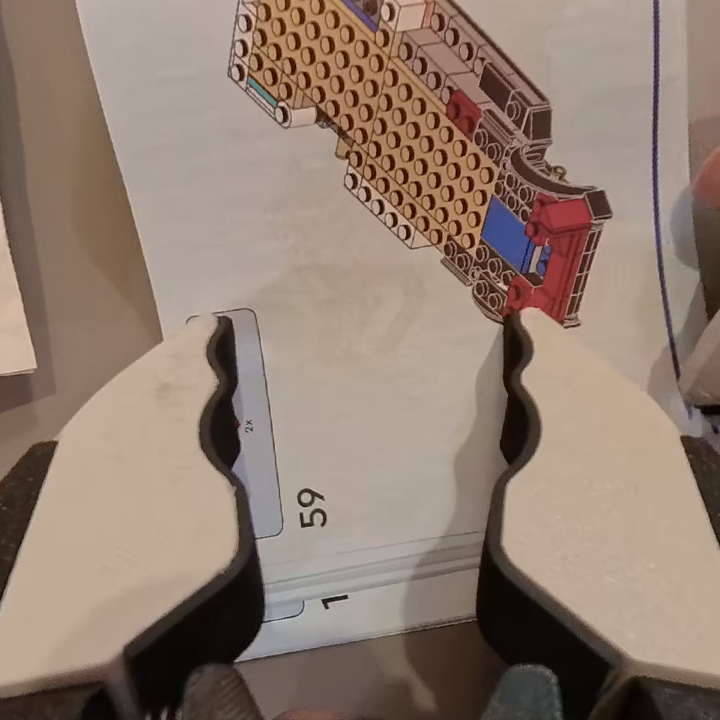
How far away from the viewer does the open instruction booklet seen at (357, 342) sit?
About 5.6 inches
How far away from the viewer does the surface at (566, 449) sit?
About 3.4 inches
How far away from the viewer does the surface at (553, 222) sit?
About 5.5 inches
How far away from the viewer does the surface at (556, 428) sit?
About 3.6 inches
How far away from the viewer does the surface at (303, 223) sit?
About 5.4 inches
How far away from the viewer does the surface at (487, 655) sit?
About 5.3 inches
